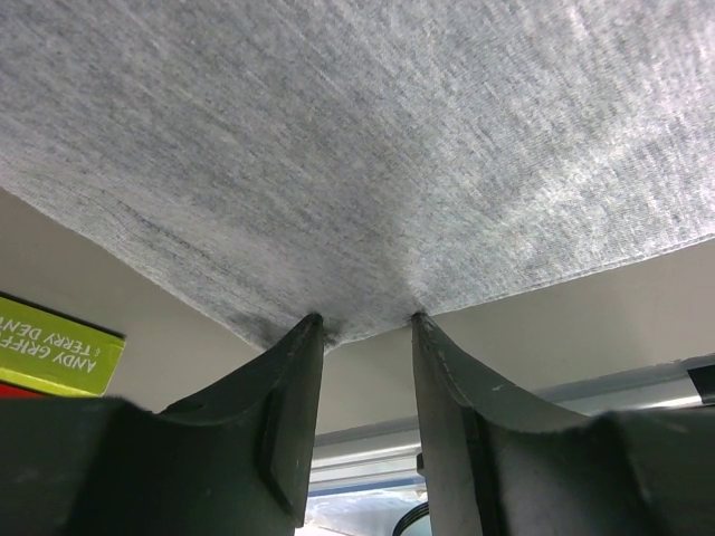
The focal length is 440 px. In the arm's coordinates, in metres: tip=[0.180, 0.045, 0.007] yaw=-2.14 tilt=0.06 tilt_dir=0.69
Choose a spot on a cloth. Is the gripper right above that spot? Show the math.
Cloth: at (369, 162)
Going straight down, the gripper lands at: (365, 324)
Offset right in the image: about 0.002 m
Offset up in the image: about 0.070 m
Image right, in the arm's axes = (cos(yaw), sin(yaw)) = (cos(-2.14), sin(-2.14)) = (-0.539, -0.842)
Image up, in the arm's axes = (-sin(yaw), cos(yaw)) = (0.842, -0.539)
Move = offset right * image right + offset up * image up = 0.002 * (-0.539, -0.842) + 0.070 * (0.842, -0.539) = (0.058, -0.039) m
Target = tip + move = (0.180, 0.045) + (0.058, -0.039) = (0.238, 0.006) m
Length of the move = sqrt(0.058^2 + (-0.039)^2) = 0.070 m
Lined up (within 0.02 m)? 0.070 >= 0.02, so no
